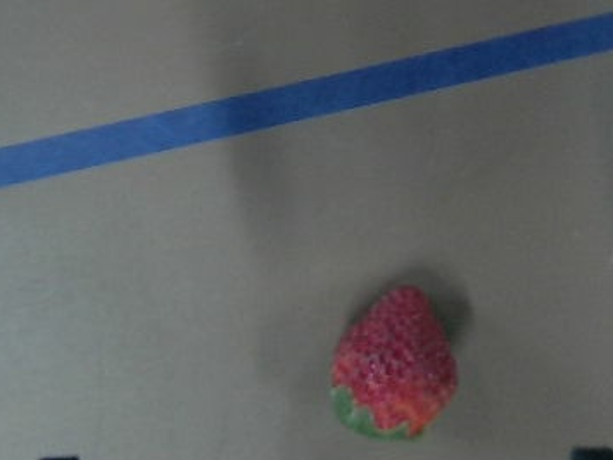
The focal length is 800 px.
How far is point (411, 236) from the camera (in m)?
0.217
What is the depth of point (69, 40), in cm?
19.6
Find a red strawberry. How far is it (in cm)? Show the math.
Location: (392, 374)
Opposite edges: (347, 425), (437, 320)
Span in pixels = √((437 − 347)² + (425 − 320)²) = 138 px
Physical span ≈ 3.5 cm
Depth = focal length × physical span ÷ span in pixels = 800 × 3.5 ÷ 138 = 20.3 cm
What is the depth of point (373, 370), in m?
0.198
